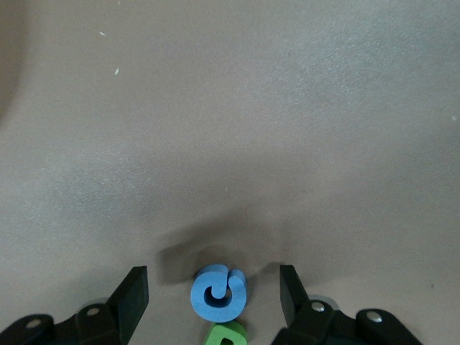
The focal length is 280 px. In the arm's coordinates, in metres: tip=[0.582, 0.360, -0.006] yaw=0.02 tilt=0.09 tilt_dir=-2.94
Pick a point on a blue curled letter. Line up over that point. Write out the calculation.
Blue curled letter: at (218, 293)
Spot straight below the gripper: (213, 274)
Gap right in the image ≈ 0.004 m
Gap up in the image ≈ -0.005 m
Image right, in the arm's axes = (cos(yaw), sin(yaw)) = (cos(0.02), sin(0.02)) = (1.000, 0.020)
Image up, in the arm's axes = (-sin(yaw), cos(yaw)) = (-0.020, 1.000)
Move = gap right × image right + gap up × image up = 0.004 × (1.000, 0.020) + (-0.005) × (-0.020, 1.000) = (0.004, -0.005) m
Goal = tip + move = (0.582, 0.360) + (0.004, -0.005) = (0.586, 0.355) m
Length of the move = √(0.004² + (-0.005)²) = 0.006 m
Lined up before moving (within 0.02 m)? 0.006 < 0.02, so yes
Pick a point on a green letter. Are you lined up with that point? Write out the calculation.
Green letter: at (229, 334)
Spot straight below the gripper: (213, 274)
Gap right in the image ≈ 0.010 m
Gap up in the image ≈ -0.031 m
Image right, in the arm's axes = (cos(yaw), sin(yaw)) = (cos(0.02), sin(0.02)) = (1.000, 0.020)
Image up, in the arm's axes = (-sin(yaw), cos(yaw)) = (-0.020, 1.000)
Move = gap right × image right + gap up × image up = 0.010 × (1.000, 0.020) + (-0.031) × (-0.020, 1.000) = (0.011, -0.031) m
Goal = tip + move = (0.582, 0.360) + (0.011, -0.031) = (0.593, 0.329) m
Length of the move = √(0.011² + (-0.031)²) = 0.033 m
Lined up (within 0.02 m)? 0.033 ≥ 0.02, so no
